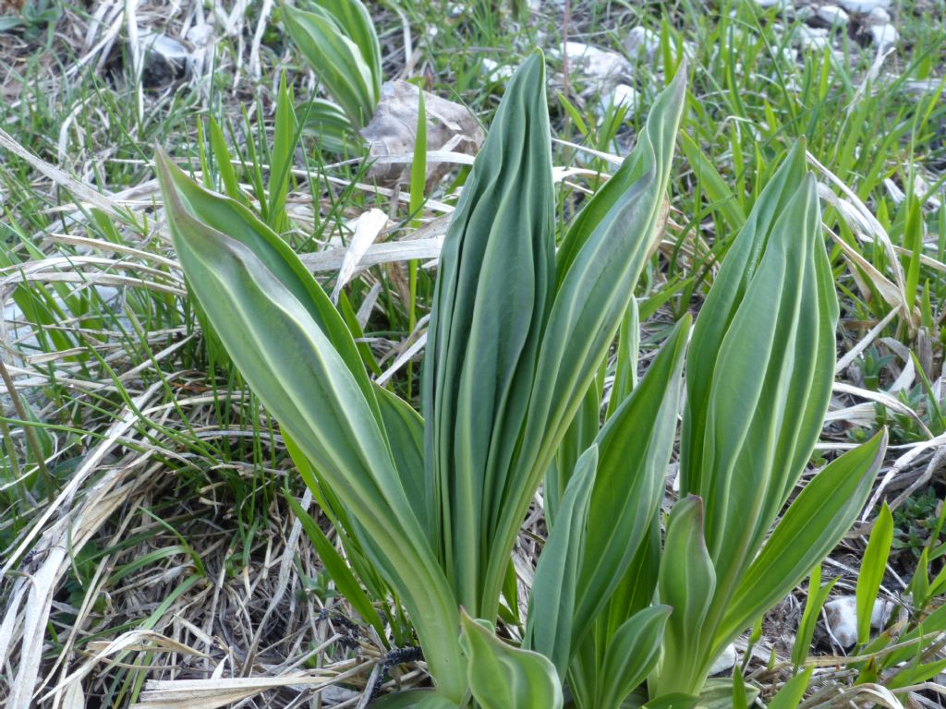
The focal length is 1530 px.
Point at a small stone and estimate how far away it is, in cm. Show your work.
Location: (849, 618)
Endpoints: (828, 623), (892, 609)
Apparent span = √((892 - 828)² + (623 - 609)²) = 66 px
Real span ≈ 3.4 cm
Depth = focal length · real span / apparent span = 1530 · 3.4 / 66 = 78.8 cm
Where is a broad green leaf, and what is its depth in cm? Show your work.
Location: (490, 333)
Endpoints: (464, 606), (536, 54)
Apparent span = √((536 - 464)² + (606 - 54)²) = 557 px
Real span ≈ 22.7 cm
Depth = focal length · real span / apparent span = 1530 · 22.7 / 557 = 62.4 cm
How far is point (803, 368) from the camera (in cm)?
62.5
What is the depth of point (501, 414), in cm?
62.5
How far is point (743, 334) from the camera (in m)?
0.608
